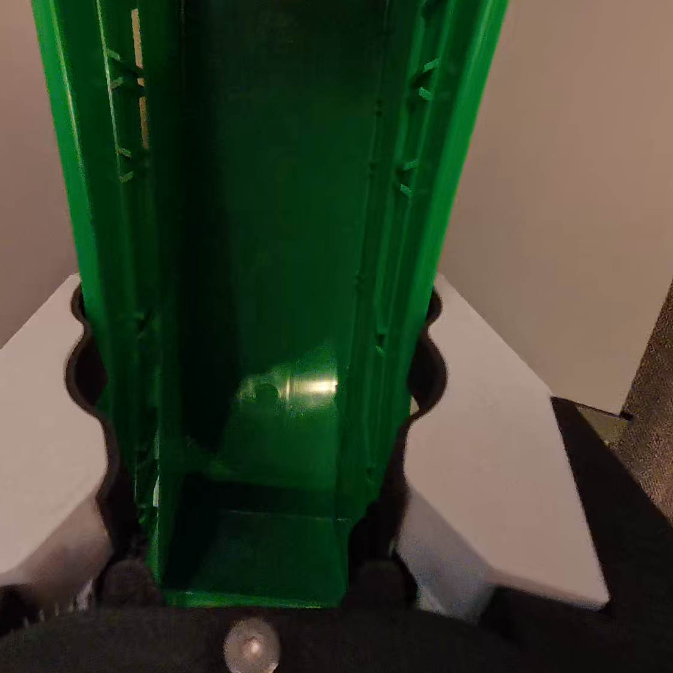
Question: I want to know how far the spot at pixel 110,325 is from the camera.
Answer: It's 12.1 cm away.

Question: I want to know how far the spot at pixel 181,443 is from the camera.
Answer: It's 21.4 cm away.

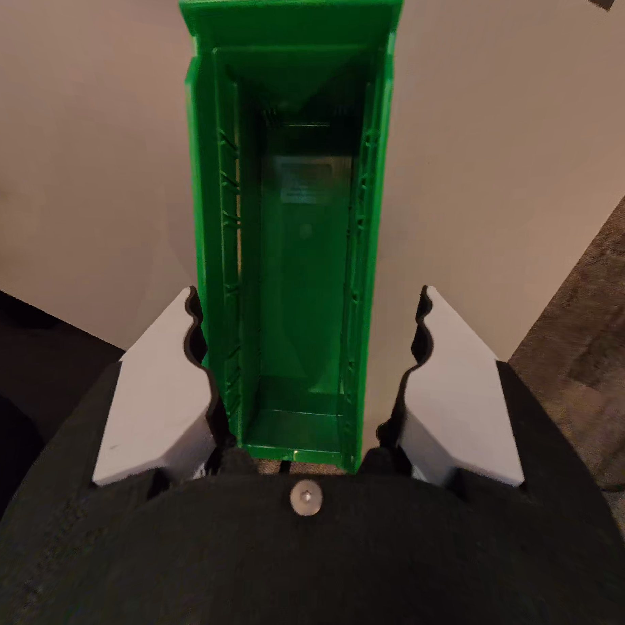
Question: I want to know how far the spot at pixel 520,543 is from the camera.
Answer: It's 4.8 cm away.

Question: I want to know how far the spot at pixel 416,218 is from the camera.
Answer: It's 31.4 cm away.

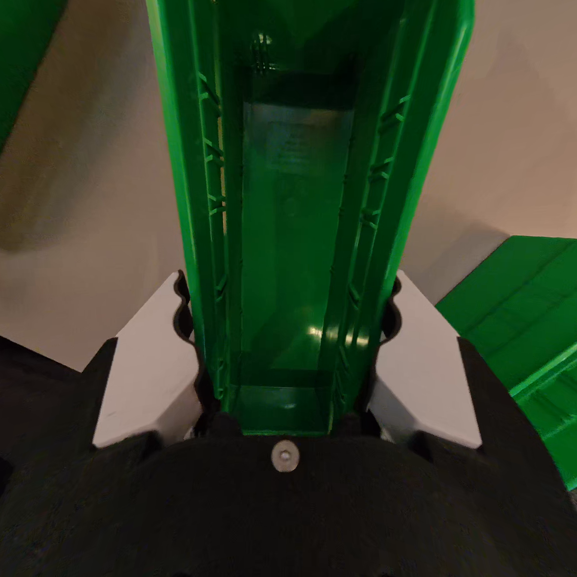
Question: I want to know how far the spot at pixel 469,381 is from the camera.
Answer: It's 6.9 cm away.

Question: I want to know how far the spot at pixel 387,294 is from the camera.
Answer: It's 10.8 cm away.

